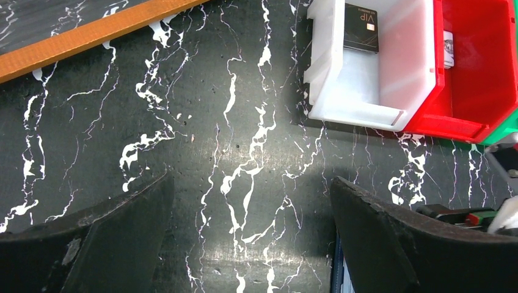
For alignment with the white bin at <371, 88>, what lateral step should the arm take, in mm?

159 millimeters right

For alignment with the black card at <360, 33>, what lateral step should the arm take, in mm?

143 millimeters right

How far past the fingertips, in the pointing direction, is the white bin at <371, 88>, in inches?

approximately 8.1 inches

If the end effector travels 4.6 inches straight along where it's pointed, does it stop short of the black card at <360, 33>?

yes

